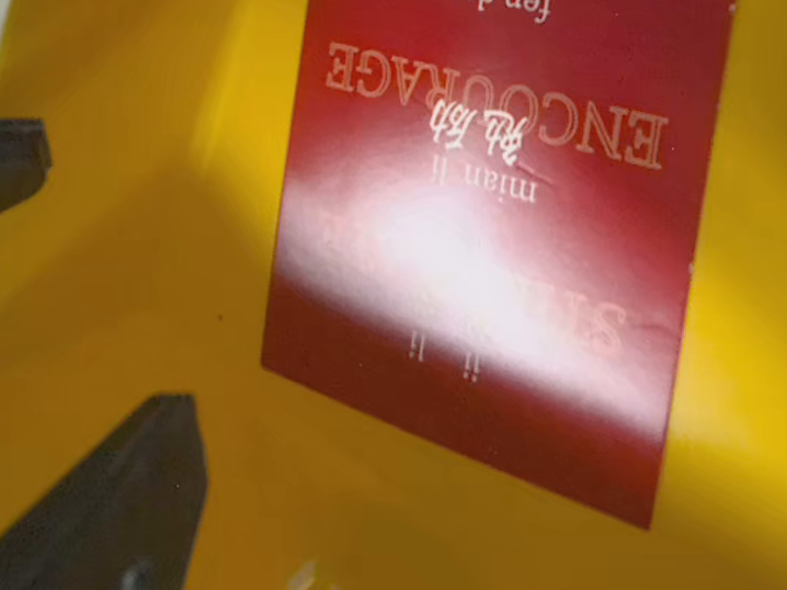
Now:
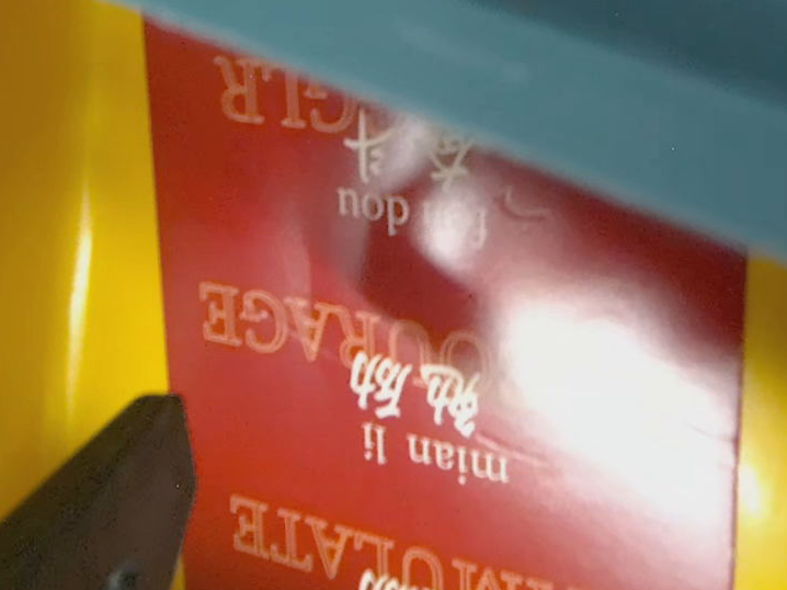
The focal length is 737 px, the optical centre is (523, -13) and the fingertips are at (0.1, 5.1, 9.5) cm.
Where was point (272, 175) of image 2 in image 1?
out of view
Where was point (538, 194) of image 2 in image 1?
out of view
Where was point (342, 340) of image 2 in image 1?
[429, 89]
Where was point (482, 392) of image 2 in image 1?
[526, 131]
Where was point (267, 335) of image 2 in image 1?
[374, 84]
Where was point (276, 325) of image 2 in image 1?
[382, 76]
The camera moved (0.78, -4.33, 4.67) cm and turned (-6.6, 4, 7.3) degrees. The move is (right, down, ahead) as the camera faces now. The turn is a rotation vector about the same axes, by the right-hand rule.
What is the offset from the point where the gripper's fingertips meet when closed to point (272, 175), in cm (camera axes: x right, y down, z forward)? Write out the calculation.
Same point in image 1: out of view, so can't triangulate
Estimated depth ≈ 10.9 cm
Right of the camera ≈ -3.7 cm
Down from the camera ≈ 2.6 cm
From the fingertips = (right, down, depth) − fingertips = (-3.7, 2.6, 10.9) − (0.1, 5.1, 9.5) = (-3.8, -2.5, 1.4) cm
Between the fingers? no
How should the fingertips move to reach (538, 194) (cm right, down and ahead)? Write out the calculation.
Same point in image 1: out of view, so can't triangulate
Estimated depth ≈ 10.1 cm
Right of the camera ≈ 0.2 cm
Down from the camera ≈ 2.6 cm
From the fingertips = (right, down, depth) − fingertips = (0.2, 2.6, 10.1) − (0.1, 5.1, 9.5) = (0.1, -2.5, 0.6) cm
Between the fingers? no
